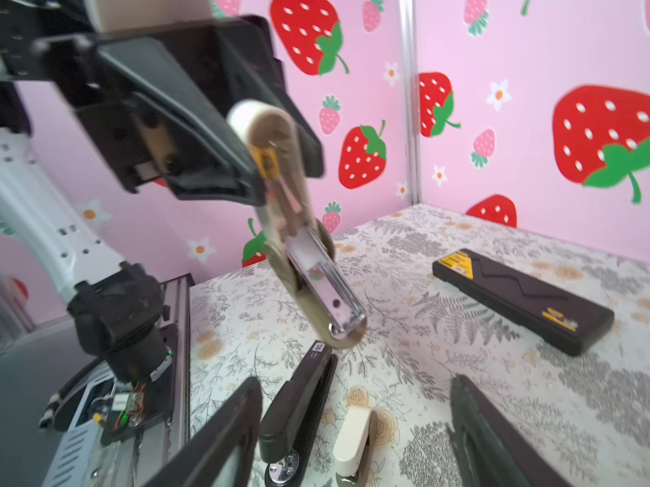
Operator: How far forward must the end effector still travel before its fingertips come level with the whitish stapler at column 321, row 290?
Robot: 1.9 inches.
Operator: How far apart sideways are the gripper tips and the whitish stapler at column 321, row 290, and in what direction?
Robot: Left by 0.6 inches.
